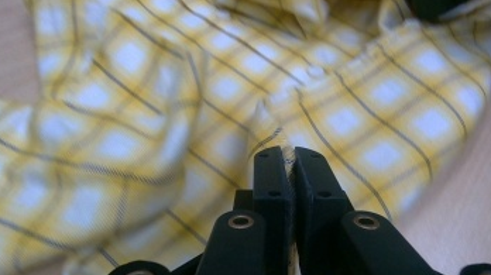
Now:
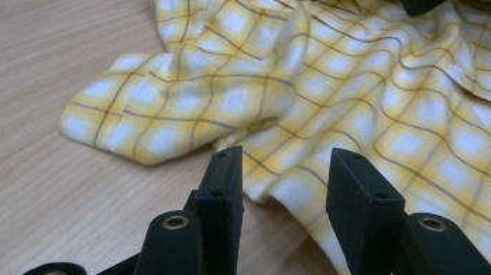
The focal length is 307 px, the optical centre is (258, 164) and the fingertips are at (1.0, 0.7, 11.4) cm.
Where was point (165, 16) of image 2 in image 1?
[47, 40]
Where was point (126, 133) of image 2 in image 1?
out of view
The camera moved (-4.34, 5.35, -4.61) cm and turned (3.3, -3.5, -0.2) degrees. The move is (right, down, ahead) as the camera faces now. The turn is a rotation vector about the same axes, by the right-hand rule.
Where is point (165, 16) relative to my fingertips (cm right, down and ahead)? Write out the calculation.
In image 1: (47, 40)
Lens distortion: small
Corrected for the turn = (47, 40) rotated by (-3.3, 3.5, 0.2) degrees = (78, 64)
Parallax in x = 78 - 165 = -87 px
Pixels from centre = 78 - 258 = -180 px
Depth = (focal length * move right - pixels from centre * move ahead) / parallax = (307 * (-4.34) - (-180) * (-4.61)) / (-87) = (-1332.38 - 829.8) / (-87) = -2162.18 / (-87) = 24.9 cm
Right of the camera = (x - centre x) * depth / focal length = (165 - 258) * 24.9 / 307 = -7.5 cm
Down from the camera = (y - centre y) * depth / focal length = (16 - 164) * 24.9 / 307 = -12.0 cm
From the fingertips = (right, down, depth) - fingertips = (-7.5, -12.0, 24.9) - (1.0, 0.7, 11.4) = (-8.5, -12.7, 13.5) cm
Between the fingers? no
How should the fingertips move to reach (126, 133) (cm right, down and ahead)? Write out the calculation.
In image 1: out of view, so can't triangulate
Estimated depth ≈ 17.0 cm
Right of the camera = (x - centre x) * depth / focal length = (126 - 258) * 17.0 / 307 = -7.3 cm
Down from the camera = (y - centre y) * depth / focal length = (133 - 164) * 17.0 / 307 = -1.7 cm
From the fingertips = (right, down, depth) - fingertips = (-7.3, -1.7, 17.0) - (1.0, 0.7, 11.4) = (-8.3, -2.4, 5.6) cm
Between the fingers? no
